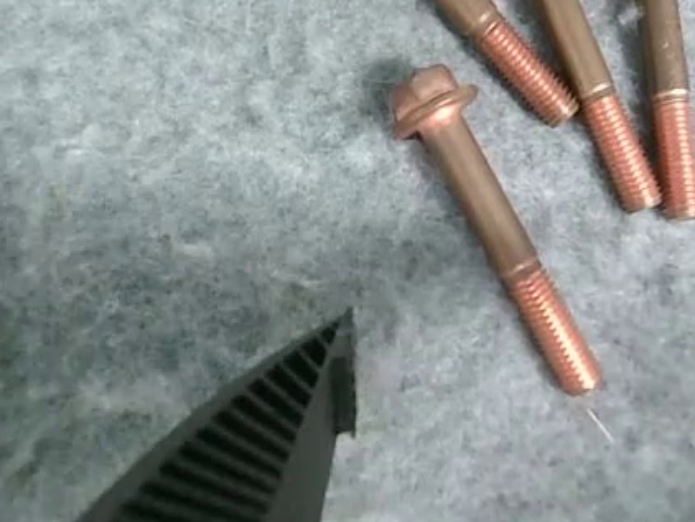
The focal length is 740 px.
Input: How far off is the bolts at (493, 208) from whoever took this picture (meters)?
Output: About 0.157 meters.
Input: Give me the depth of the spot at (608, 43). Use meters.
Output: Looks like 0.180 meters.
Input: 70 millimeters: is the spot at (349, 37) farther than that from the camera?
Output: Yes.
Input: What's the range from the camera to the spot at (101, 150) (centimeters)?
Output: Somewhere near 15.2 centimeters.
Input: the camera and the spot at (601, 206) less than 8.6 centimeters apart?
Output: No.
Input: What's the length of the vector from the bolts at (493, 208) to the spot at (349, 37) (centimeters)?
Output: They're about 5.1 centimeters apart.
